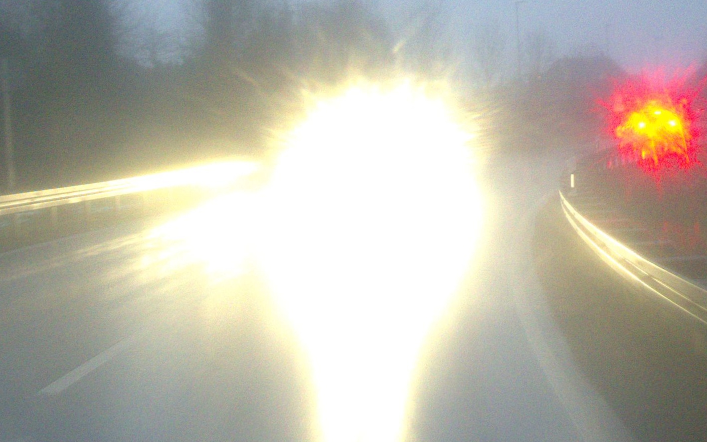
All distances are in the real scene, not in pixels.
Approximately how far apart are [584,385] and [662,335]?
3.67 meters

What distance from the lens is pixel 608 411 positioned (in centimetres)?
1073

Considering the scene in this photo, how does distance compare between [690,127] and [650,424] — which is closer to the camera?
[650,424]

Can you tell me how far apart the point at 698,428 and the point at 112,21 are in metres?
29.8

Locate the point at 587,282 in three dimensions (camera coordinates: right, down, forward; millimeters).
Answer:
(2802, 729, 20476)

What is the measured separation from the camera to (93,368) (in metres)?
11.7

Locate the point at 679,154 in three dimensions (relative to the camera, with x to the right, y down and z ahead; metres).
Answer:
(14.93, -3.04, 78.03)

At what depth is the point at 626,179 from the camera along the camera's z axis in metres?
24.1

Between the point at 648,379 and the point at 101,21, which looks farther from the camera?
the point at 101,21

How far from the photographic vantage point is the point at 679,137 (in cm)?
7804

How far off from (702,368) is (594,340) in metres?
1.66

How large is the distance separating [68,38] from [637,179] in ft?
59.3

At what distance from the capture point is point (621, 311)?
17.1 meters

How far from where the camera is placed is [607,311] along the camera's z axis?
656 inches

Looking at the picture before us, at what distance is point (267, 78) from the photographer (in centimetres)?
5376

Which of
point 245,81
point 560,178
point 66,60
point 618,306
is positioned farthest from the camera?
point 245,81

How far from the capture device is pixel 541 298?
58.3 feet

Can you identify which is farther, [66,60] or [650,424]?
[66,60]

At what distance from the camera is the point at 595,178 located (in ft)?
79.0

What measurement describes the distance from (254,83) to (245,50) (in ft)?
3.48

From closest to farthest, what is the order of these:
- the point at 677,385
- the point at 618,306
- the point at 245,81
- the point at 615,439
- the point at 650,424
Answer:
the point at 615,439, the point at 650,424, the point at 677,385, the point at 618,306, the point at 245,81

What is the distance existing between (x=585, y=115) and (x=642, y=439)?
48.4 ft

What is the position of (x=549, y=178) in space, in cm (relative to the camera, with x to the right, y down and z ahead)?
(277, -60, 2414)
